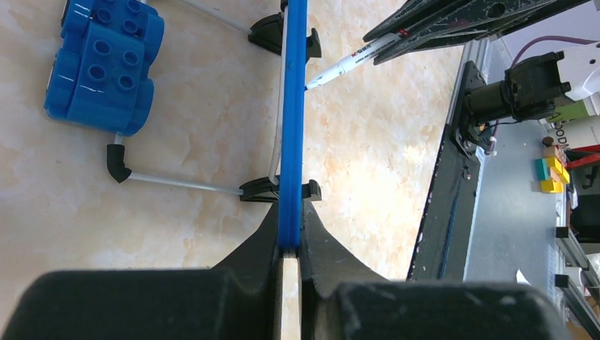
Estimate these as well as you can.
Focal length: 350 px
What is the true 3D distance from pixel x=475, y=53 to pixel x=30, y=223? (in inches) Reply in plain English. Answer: Close to 29.9 inches.
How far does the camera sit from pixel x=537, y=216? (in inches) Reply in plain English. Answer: Somewhere near 31.2 inches.
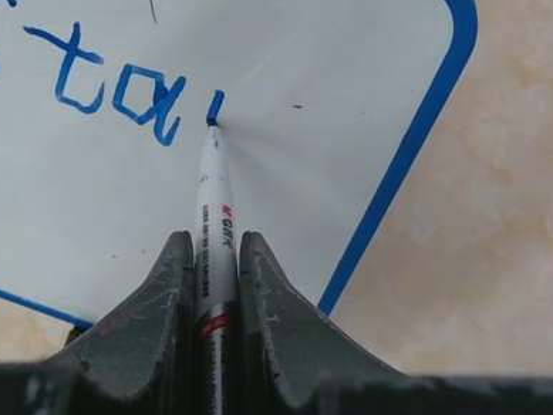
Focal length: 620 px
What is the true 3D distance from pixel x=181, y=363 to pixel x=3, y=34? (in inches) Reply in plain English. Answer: Close to 6.2 inches.
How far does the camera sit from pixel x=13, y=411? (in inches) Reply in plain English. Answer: Somewhere near 1.3 inches.
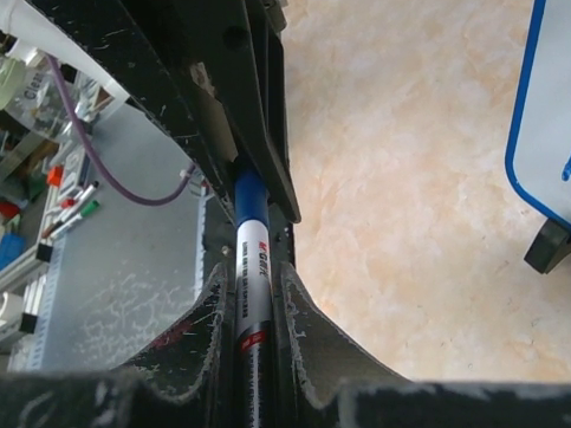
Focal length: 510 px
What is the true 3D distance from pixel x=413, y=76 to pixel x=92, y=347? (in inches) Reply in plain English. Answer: Close to 19.2 inches.
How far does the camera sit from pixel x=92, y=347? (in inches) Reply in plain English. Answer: Somewhere near 24.7 inches.
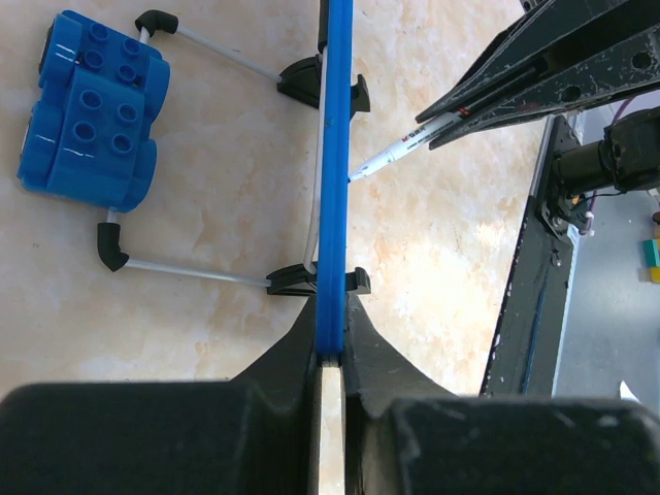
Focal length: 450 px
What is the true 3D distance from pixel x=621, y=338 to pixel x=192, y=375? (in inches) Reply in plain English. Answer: Close to 26.8 inches.
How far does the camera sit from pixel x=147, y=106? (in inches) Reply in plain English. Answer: Somewhere near 9.2 inches.
